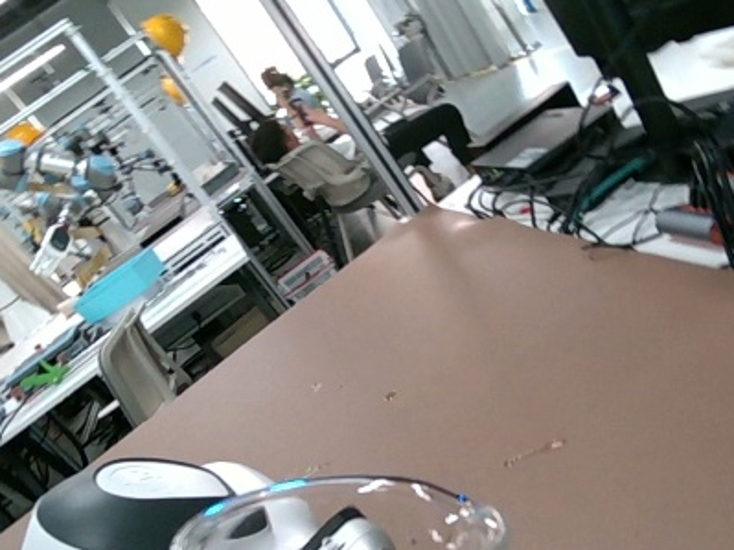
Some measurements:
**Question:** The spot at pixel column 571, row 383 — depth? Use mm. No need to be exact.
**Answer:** Roughly 648 mm

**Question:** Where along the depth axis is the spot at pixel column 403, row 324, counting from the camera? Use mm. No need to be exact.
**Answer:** Roughly 1022 mm

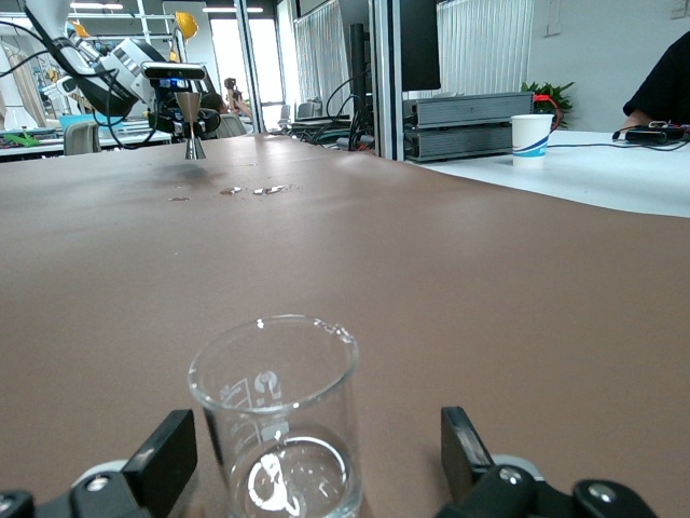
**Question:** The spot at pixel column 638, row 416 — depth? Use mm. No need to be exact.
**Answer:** Roughly 164 mm

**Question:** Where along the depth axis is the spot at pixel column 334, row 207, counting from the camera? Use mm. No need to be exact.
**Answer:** Roughly 512 mm

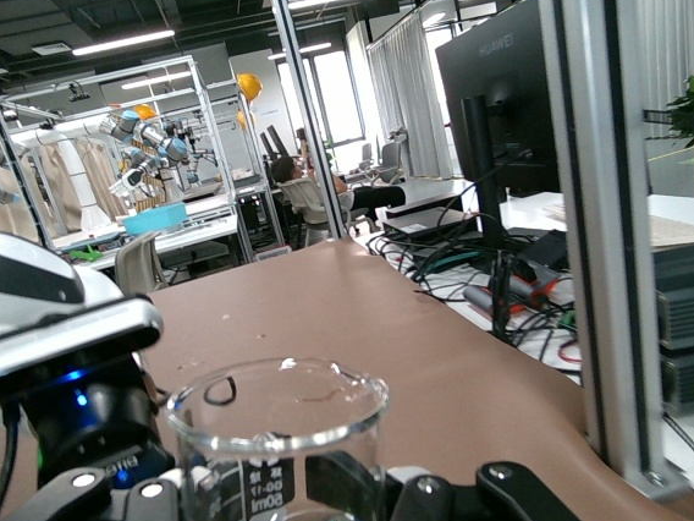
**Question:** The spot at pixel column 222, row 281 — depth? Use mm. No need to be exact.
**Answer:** Roughly 1316 mm

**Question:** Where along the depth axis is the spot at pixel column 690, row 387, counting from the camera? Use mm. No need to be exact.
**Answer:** Roughly 443 mm

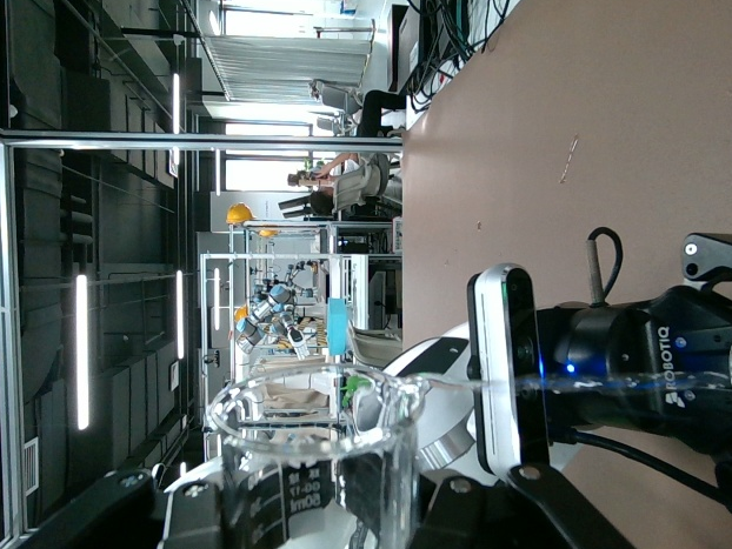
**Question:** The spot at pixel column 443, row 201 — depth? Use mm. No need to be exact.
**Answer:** Roughly 1020 mm

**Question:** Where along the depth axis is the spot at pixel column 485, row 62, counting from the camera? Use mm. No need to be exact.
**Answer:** Roughly 775 mm

